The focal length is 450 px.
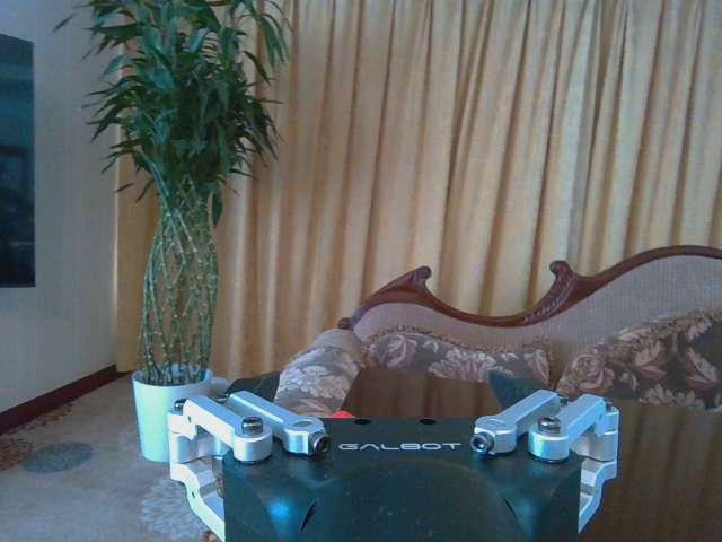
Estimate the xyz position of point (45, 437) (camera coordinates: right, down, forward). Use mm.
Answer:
(-1432, 724, 1989)

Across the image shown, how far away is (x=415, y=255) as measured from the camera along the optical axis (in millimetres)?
2445

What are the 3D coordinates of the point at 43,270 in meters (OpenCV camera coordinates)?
(-1.554, -0.032, 2.144)

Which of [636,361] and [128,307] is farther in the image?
[128,307]

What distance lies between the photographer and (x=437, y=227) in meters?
2.372

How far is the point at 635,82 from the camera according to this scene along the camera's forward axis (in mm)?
2222

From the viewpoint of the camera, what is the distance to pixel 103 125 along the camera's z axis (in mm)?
1689

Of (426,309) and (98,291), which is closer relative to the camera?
(426,309)

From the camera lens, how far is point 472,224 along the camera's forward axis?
239.4 centimetres

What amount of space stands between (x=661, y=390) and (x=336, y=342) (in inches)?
45.17

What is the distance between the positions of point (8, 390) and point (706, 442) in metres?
2.539

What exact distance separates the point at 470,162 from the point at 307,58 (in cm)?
104.7

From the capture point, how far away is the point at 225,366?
262.1cm

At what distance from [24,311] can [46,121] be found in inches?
35.29

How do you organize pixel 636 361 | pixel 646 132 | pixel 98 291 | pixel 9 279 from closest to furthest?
pixel 636 361
pixel 9 279
pixel 646 132
pixel 98 291

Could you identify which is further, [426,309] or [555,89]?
[555,89]

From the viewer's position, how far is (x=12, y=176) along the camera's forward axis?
1.704m

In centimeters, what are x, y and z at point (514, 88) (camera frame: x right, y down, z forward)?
(78.6, -97.4, 229.0)

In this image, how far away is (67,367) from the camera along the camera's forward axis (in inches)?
91.99

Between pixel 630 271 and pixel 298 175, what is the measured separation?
5.522ft

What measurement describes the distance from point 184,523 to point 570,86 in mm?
2572

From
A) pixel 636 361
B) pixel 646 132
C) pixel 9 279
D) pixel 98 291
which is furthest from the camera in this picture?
pixel 98 291

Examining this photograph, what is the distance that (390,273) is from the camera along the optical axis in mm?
2459
